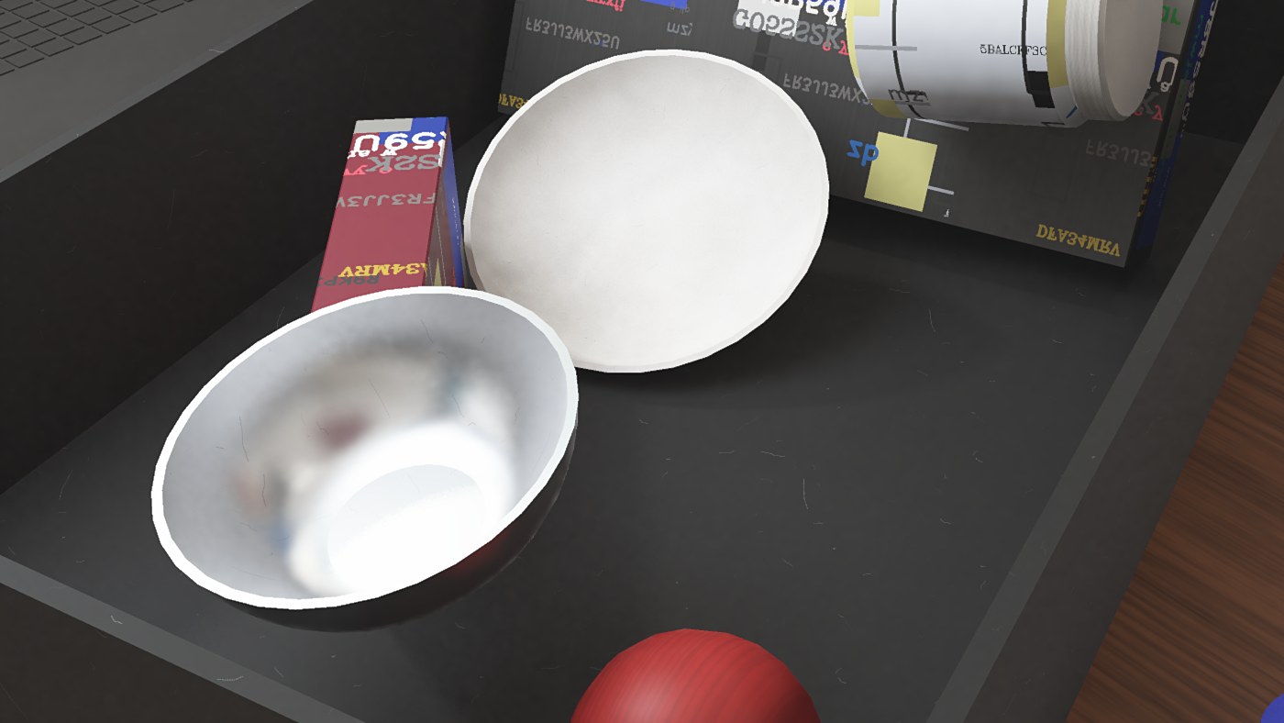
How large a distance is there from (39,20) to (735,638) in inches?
27.30

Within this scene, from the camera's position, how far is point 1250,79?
2.592 ft

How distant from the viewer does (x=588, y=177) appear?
2.402 ft

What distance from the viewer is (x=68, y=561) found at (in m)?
0.590

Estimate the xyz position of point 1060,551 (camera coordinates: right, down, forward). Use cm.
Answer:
(10.9, 4.9, 41.9)

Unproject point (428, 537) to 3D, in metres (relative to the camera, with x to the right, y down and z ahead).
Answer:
(-0.065, 0.054, 0.493)

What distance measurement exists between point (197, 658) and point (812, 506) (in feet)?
0.894

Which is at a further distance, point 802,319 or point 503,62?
point 503,62

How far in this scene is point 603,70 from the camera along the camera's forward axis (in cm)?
72.4

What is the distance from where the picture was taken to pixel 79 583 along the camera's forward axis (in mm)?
580

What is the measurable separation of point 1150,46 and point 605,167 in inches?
9.44

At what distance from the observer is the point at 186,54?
3.011 feet

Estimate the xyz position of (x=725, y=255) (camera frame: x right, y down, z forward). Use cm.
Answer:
(3.6, -4.6, 70.2)

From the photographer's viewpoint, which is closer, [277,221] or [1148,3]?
[1148,3]

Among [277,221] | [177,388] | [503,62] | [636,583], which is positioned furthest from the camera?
[503,62]

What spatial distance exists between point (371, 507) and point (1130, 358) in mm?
236

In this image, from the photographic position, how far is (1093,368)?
0.664m

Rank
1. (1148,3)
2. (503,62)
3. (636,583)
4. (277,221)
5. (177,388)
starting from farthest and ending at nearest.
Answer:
(503,62)
(277,221)
(177,388)
(1148,3)
(636,583)

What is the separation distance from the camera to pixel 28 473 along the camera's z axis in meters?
0.631

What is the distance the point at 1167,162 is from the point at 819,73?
158 millimetres

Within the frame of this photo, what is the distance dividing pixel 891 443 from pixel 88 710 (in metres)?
0.322

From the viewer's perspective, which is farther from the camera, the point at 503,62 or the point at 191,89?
the point at 503,62

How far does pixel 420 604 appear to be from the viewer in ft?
1.427
